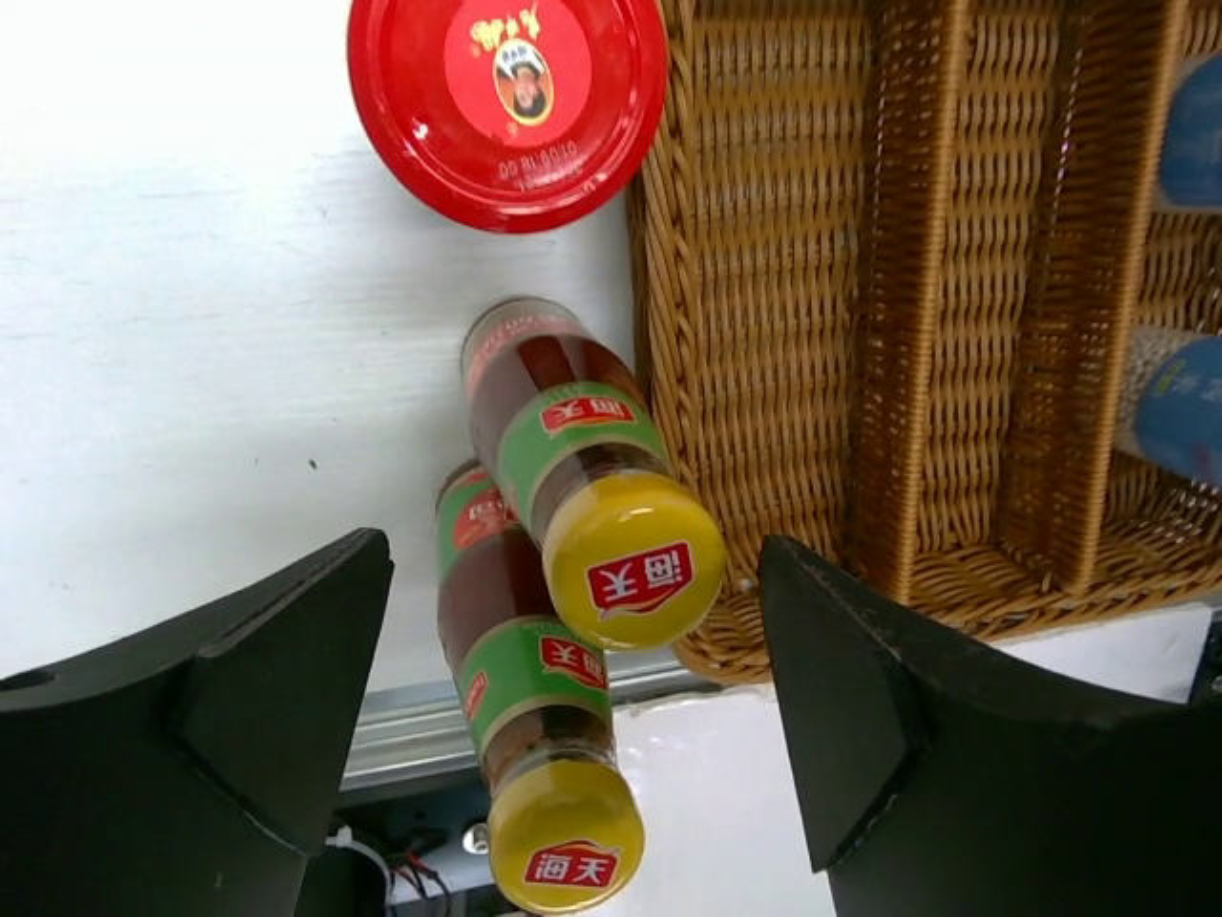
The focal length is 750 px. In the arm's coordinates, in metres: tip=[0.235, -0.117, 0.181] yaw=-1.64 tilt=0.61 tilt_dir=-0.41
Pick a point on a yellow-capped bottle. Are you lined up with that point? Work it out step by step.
Yellow-capped bottle: pixel (566, 831)
Where the gripper would land if lowered straight down: (569, 550)
Offset right in the picture ≈ -0.004 m
Offset up in the picture ≈ -0.055 m
Picture right, in the arm's axes = (cos(yaw), sin(yaw)) = (cos(-1.64), sin(-1.64)) = (-0.069, -0.998)
Picture up, in the arm's axes = (-sin(yaw), cos(yaw)) = (0.998, -0.069)
Move = offset right * picture right + offset up * picture up = -0.004 * (-0.069, -0.998) + (-0.055) * (0.998, -0.069) = (-0.055, 0.008) m
Target = tip + move = (0.235, -0.117) + (-0.055, 0.008) = (0.180, -0.109) m
Length of the move = sqrt((-0.055)^2 + 0.008^2) = 0.056 m
Lined up (within 0.02 m)? 0.056 >= 0.02, so no
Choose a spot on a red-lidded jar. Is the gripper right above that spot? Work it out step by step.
Red-lidded jar: pixel (516, 113)
Where the gripper would land if lowered straight down: (569, 550)
Offset right in the picture ≈ -0.004 m
Offset up in the picture ≈ 0.084 m
Picture right, in the arm's axes = (cos(yaw), sin(yaw)) = (cos(-1.64), sin(-1.64)) = (-0.069, -0.998)
Picture up, in the arm's axes = (-sin(yaw), cos(yaw)) = (0.998, -0.069)
Move = offset right * picture right + offset up * picture up = -0.004 * (-0.069, -0.998) + 0.084 * (0.998, -0.069) = (0.084, -0.002) m
Target = tip + move = (0.235, -0.117) + (0.084, -0.002) = (0.319, -0.119) m
Length of the move = sqrt(0.084^2 + (-0.002)^2) = 0.084 m
Lined up (within 0.02 m)? 0.084 >= 0.02, so no
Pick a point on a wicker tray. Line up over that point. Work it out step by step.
Wicker tray: pixel (902, 253)
Where the gripper would land if lowered straight down: (569, 550)
Offset right in the picture ≈ 0.154 m
Offset up in the picture ≈ 0.052 m
Picture right, in the arm's axes = (cos(yaw), sin(yaw)) = (cos(-1.64), sin(-1.64)) = (-0.069, -0.998)
Picture up, in the arm's axes = (-sin(yaw), cos(yaw)) = (0.998, -0.069)
Move = offset right * picture right + offset up * picture up = 0.154 * (-0.069, -0.998) + 0.052 * (0.998, -0.069) = (0.041, -0.157) m
Target = tip + move = (0.235, -0.117) + (0.041, -0.157) = (0.276, -0.274) m
Length of the move = sqrt(0.041^2 + (-0.157)^2) = 0.162 m
Lined up to begin with (within 0.02 m)? 0.162 >= 0.02, so no
